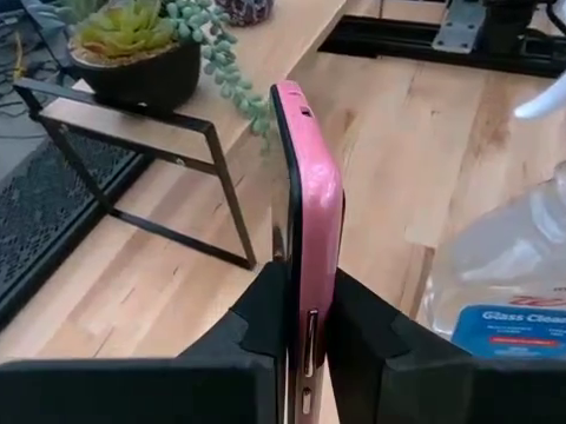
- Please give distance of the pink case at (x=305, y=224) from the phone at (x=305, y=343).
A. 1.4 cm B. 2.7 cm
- B
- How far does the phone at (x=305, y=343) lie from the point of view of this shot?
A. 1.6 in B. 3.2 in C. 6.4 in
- B
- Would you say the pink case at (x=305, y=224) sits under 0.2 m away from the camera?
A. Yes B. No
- A
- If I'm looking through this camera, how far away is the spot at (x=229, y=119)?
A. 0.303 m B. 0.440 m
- A
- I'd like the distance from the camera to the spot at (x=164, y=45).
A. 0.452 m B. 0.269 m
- B
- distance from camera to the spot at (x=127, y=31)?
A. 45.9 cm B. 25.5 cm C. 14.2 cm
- B
